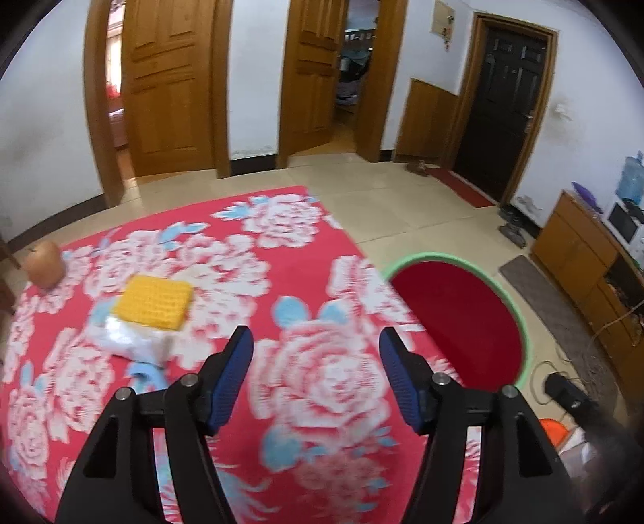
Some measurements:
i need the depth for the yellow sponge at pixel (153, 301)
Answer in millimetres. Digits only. 199
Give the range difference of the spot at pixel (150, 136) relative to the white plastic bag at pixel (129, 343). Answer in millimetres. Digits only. 1241
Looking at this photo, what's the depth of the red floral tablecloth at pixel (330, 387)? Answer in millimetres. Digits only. 184
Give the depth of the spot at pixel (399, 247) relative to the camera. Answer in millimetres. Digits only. 1232
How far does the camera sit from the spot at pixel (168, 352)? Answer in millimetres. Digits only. 181
